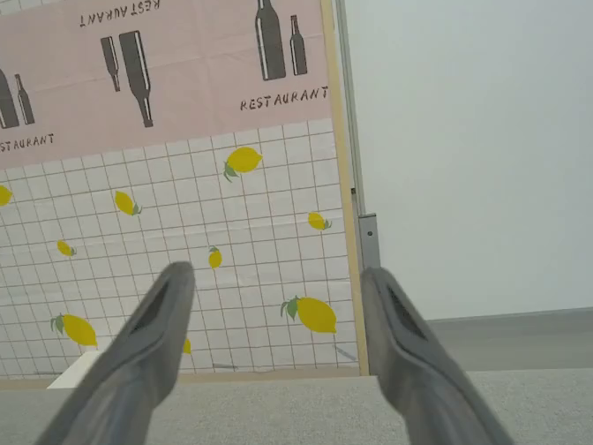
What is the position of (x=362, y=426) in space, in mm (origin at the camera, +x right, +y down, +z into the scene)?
(56, 172, 367)

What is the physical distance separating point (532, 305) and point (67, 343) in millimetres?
1126

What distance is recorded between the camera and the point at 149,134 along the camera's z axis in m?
0.875

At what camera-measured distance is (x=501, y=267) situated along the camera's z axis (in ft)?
3.445

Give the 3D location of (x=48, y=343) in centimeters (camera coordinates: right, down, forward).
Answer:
(-61.8, 30.3, 102.7)

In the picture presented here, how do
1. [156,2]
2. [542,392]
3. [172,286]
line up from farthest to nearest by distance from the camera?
[156,2]
[542,392]
[172,286]

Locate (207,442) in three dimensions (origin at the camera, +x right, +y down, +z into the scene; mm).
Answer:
(-76, 189, 362)

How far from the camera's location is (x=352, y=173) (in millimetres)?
1001

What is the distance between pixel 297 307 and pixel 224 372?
241 mm

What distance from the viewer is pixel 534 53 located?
93.9cm

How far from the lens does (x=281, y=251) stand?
35.56 inches

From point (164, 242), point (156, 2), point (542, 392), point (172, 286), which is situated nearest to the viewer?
point (172, 286)

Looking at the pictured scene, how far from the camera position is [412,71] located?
967 millimetres

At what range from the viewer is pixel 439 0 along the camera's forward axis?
0.933m

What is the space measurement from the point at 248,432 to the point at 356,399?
0.105 m

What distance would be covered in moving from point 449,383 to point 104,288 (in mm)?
1019

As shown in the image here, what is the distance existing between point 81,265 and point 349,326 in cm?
61.9

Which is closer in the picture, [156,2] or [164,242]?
[156,2]

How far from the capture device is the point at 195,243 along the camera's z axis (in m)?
0.920

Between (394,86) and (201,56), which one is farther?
(394,86)

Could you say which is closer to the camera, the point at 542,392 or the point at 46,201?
the point at 542,392

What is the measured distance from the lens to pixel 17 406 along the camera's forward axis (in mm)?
457

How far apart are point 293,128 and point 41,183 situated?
0.569 m
